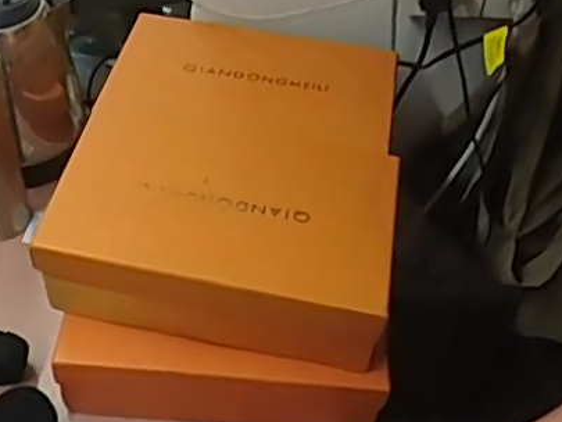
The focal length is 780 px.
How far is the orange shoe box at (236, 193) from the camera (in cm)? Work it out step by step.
Edges: (29, 243), (388, 313)
Actual size ≈ 35.1 cm
Apparent size = √((388 - 29)² + (313 - 243)²) = 366 px
Depth = focal length · actual size / apparent size = 780 · 35.1 / 366 = 74.8 cm
